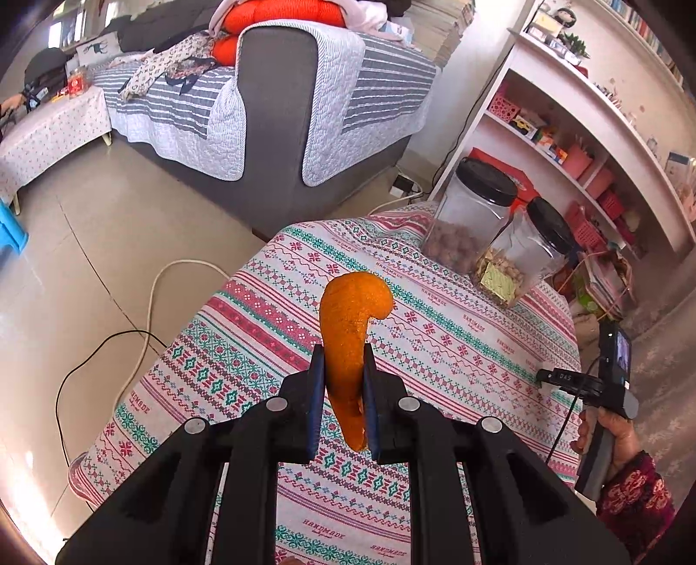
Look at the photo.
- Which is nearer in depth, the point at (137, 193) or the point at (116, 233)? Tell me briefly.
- Should be the point at (116, 233).
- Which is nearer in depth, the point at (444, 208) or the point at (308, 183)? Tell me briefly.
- Should be the point at (444, 208).
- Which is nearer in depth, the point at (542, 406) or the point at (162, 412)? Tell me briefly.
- Should be the point at (162, 412).
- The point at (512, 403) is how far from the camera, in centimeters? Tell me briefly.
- 29.0 cm, roughly.
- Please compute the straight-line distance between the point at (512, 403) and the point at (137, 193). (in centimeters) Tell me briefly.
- Around 107.6 cm.
